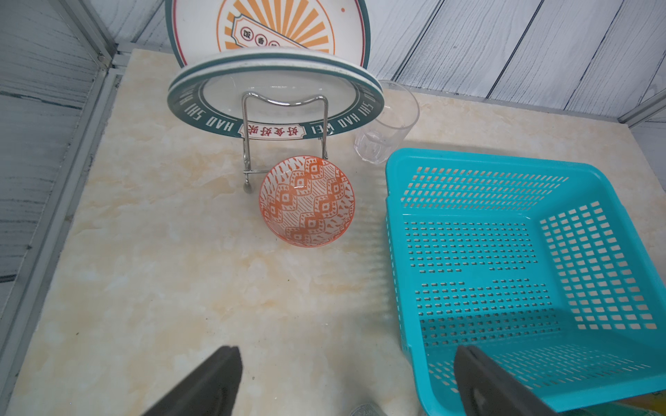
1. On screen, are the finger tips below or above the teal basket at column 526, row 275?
The finger tips appear below the teal basket at column 526, row 275 in the picture.
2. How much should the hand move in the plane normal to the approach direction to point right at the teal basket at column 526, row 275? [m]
You'd move 0.296 m right and 0.154 m down.
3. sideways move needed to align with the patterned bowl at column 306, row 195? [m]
0.049 m left.
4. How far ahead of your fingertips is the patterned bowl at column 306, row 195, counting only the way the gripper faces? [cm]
Approx. 24.8 cm.
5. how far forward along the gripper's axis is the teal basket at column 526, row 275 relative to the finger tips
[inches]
9.2 in or so.
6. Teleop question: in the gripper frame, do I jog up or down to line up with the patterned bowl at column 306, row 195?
It's down.
